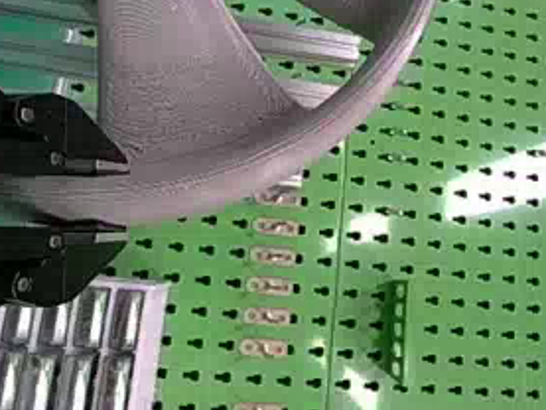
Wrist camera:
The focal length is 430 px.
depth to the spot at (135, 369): 534 millimeters
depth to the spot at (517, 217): 782 millimeters
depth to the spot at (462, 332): 746 millimeters
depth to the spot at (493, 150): 799 millimeters
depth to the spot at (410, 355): 661 millimeters
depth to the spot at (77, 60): 313 millimeters
